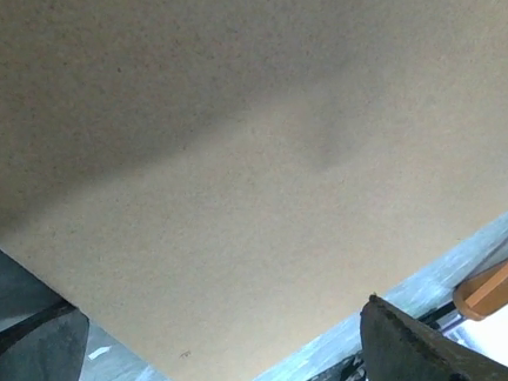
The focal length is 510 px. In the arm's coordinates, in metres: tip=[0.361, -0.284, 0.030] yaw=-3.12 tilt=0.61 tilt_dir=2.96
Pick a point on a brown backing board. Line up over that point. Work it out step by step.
Brown backing board: at (221, 133)
Where the gripper would land: (191, 259)
Gap right in the picture ≈ 0.012 m
Gap up in the picture ≈ 0.050 m
Picture right, in the arm's axes = (cos(yaw), sin(yaw)) = (cos(-3.12), sin(-3.12)) = (-1.000, -0.022)
Picture up, in the arm's axes = (-sin(yaw), cos(yaw)) = (0.022, -1.000)
Move = gap right × picture right + gap up × picture up = 0.012 × (-1.000, -0.022) + 0.050 × (0.022, -1.000) = (-0.011, -0.050) m
New position = tip + move = (0.361, -0.284) + (-0.011, -0.050) = (0.350, -0.334) m
Length of the move = √((-0.011)² + (-0.050)²) = 0.051 m
Already lined up (within 0.02 m)? 0.051 ≥ 0.02, so no
